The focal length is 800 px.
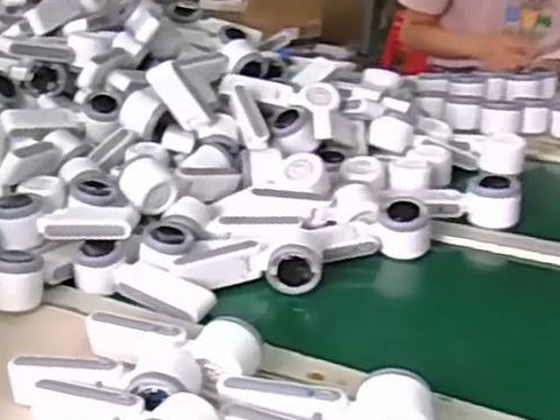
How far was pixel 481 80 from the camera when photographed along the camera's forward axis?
156.7 centimetres

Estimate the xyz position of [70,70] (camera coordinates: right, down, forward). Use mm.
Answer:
(-308, -205, 1143)

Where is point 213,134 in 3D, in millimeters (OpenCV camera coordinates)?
(-94, -104, 1101)

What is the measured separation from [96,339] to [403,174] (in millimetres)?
515

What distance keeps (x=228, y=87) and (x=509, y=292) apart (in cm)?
45.5

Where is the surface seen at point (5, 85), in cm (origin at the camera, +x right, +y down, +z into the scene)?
(-38.0, -17.3, 106.4)

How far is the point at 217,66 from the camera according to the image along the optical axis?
46.05 inches

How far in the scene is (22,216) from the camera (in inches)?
34.93

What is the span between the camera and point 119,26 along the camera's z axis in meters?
1.280

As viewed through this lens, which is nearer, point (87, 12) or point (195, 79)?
point (195, 79)

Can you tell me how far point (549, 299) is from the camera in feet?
3.216

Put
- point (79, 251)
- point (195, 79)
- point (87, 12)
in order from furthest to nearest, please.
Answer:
point (87, 12) > point (195, 79) > point (79, 251)

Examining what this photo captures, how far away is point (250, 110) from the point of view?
3.564ft

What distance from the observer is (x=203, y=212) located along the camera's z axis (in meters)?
0.979

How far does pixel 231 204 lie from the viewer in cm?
100.3

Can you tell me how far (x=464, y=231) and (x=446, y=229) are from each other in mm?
21

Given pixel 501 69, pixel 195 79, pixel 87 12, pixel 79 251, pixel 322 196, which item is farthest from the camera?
pixel 501 69

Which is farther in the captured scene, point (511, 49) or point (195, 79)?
point (511, 49)

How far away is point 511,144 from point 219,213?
46.1cm

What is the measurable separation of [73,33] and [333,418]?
73.2cm

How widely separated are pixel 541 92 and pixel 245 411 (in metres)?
1.149

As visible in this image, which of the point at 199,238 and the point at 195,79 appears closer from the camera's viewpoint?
the point at 199,238

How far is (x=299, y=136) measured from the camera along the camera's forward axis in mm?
1103
